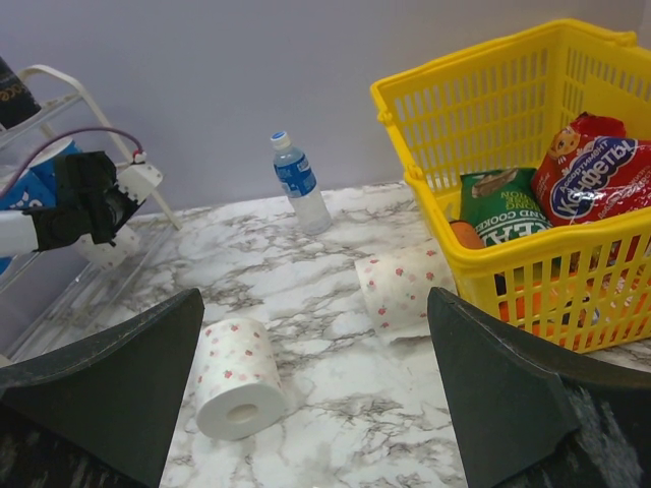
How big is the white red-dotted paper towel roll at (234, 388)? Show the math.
Actual size ≈ 14.9 cm
Edges: (217, 323), (247, 435)
Size in pixels = √((247 - 217)² + (435 - 323)²) = 116 px
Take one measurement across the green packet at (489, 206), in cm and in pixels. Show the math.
Actual size ≈ 11.1 cm
Edges: (460, 215), (533, 194)
Size in pixels = √((533 - 460)² + (215 - 194)²) = 76 px
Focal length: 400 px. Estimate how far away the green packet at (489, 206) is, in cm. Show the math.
Distance from the camera = focal length · actual size / size in pixels = 400 · 11.1 / 76 = 58.4 cm
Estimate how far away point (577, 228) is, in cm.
29.6
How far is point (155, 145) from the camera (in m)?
0.938
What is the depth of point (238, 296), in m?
0.733
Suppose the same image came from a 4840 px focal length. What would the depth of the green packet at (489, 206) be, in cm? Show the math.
Distance from the camera = focal length · actual size / size in pixels = 4840 · 11.1 / 76 = 706.9 cm
